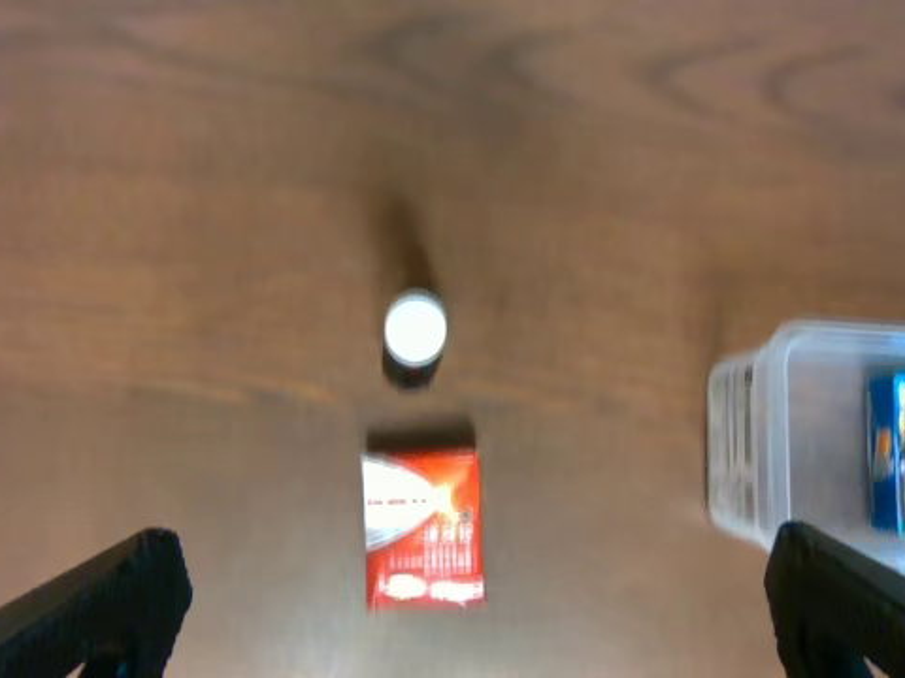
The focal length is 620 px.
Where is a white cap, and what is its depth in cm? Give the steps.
Pixel: (413, 326)
Opposite edges: (415, 290), (415, 366)
Size in the image = 366 - 290 = 76 px
Real size ≈ 3.6 cm
Depth = focal length · real size / size in the image = 620 · 3.6 / 76 = 29.4 cm
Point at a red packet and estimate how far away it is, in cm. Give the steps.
Pixel: (417, 483)
Opposite edges: (420, 452), (426, 606)
Size in the image = √((426 - 420)² + (606 - 452)²) = 154 px
Real size ≈ 8.6 cm
Depth = focal length · real size / size in the image = 620 · 8.6 / 154 = 34.6 cm
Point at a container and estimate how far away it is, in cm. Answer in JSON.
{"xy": [824, 358], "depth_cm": 42.5}
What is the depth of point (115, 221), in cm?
40.1
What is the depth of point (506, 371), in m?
0.406
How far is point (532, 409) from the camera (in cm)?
40.4
